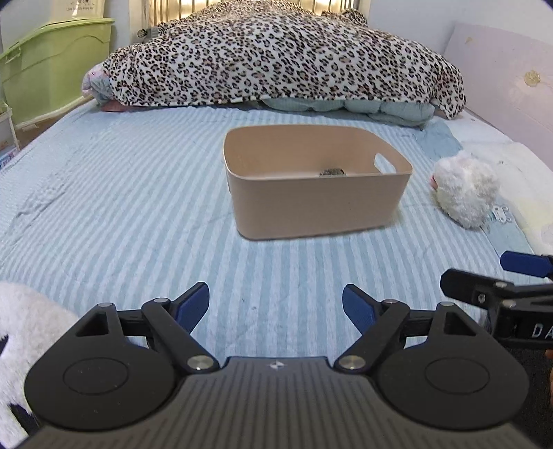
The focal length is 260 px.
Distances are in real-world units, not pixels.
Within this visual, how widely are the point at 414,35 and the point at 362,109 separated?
890mm

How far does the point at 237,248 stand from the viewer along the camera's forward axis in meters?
0.378

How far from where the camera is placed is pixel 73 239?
1.147 feet

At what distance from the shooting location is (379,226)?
421 mm

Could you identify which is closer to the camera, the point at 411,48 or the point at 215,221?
the point at 215,221

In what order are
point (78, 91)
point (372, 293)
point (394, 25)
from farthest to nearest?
point (394, 25) > point (78, 91) > point (372, 293)

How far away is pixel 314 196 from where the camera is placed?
332 mm

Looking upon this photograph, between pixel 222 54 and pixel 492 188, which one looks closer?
pixel 492 188

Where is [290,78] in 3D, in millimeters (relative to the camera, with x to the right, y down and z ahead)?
(42, -492, 764)

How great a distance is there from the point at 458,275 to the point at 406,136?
2.706 ft

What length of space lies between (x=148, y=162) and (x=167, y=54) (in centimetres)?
54.0

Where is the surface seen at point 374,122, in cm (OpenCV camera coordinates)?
(35.5, -37.6, 84.3)

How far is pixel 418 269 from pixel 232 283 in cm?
28.9

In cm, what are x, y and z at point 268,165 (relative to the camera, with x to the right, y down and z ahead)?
(-1.7, -11.9, 50.5)

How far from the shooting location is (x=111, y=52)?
1.096 m

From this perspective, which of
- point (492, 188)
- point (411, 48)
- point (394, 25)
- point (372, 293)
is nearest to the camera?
point (372, 293)

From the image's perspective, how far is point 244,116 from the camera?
0.773m

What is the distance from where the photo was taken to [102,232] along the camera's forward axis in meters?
0.370

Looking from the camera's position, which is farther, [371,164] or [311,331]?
[371,164]

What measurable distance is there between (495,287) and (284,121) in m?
0.766

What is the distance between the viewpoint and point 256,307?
0.311 meters

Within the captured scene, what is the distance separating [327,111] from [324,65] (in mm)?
200
